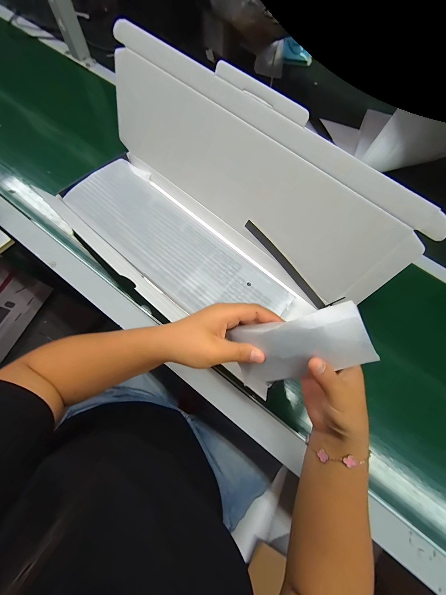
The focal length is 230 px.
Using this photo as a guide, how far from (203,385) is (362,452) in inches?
8.44

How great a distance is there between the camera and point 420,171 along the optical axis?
2.127 feet

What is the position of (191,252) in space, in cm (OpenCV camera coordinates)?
(-5.6, -8.3, 42.6)

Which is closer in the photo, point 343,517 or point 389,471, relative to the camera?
point 343,517

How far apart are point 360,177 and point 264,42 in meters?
0.616

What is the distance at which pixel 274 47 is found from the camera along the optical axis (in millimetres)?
665

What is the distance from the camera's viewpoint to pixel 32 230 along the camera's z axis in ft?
1.547

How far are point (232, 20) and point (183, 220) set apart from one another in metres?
0.590

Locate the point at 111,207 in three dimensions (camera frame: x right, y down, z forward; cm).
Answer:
(-21.0, -17.2, 44.7)

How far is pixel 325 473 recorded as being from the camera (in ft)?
0.821

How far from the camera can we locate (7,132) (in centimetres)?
80.1

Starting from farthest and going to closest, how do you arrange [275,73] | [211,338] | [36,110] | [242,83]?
[36,110] > [275,73] > [242,83] > [211,338]

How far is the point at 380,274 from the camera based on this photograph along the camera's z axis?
31.7 centimetres

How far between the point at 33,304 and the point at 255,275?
43.78 inches

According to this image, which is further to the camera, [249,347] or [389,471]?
[389,471]

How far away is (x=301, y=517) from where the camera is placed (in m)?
0.273

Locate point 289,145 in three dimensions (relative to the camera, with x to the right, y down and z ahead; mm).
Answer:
(89, -200, 298)

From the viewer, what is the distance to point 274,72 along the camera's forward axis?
63.4 cm

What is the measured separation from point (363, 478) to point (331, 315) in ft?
0.592

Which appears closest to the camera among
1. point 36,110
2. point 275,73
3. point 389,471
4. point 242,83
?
point 242,83

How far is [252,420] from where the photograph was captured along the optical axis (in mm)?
354

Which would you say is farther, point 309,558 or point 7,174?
point 7,174

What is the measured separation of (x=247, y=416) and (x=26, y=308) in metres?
1.136
